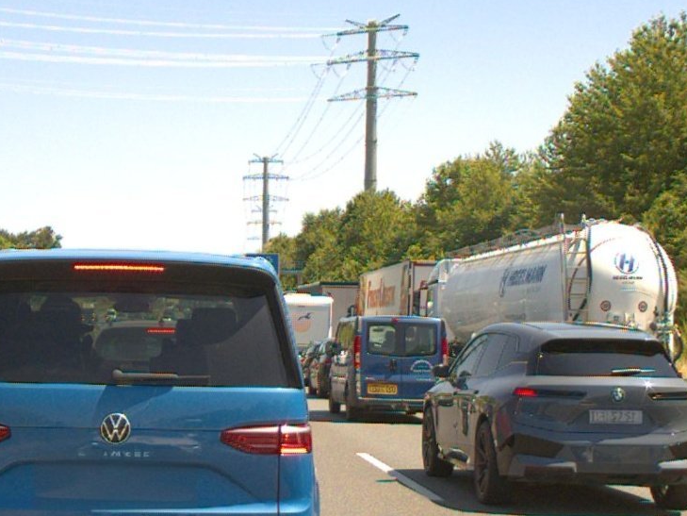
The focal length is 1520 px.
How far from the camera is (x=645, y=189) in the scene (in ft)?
236

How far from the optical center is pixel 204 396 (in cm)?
663

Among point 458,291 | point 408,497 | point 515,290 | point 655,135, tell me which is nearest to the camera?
point 408,497

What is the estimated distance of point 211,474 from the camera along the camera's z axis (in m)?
6.63

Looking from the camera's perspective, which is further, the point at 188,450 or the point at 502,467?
the point at 502,467

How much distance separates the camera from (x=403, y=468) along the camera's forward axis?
713 inches

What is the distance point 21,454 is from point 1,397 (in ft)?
0.83

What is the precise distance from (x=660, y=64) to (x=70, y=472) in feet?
216

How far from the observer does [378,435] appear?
2436 cm

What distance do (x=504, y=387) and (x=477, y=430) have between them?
131 cm

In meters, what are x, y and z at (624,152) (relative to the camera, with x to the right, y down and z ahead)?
(12.27, -4.39, 69.03)

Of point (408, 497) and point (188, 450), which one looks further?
point (408, 497)

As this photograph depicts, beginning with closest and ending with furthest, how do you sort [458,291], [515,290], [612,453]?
[612,453] < [515,290] < [458,291]

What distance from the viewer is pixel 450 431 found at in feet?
54.5

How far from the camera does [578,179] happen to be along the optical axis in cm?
7333

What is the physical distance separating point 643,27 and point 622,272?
48.1 m

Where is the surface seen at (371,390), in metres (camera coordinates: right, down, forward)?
(0.51, 2.34, 28.43)

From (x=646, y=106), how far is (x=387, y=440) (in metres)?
48.8

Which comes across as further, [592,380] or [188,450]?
[592,380]

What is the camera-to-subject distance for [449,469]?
57.1 ft

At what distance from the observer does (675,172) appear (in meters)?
70.1

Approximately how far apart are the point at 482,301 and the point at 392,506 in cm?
2266

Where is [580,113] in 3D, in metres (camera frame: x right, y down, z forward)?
(11.76, -6.81, 78.06)
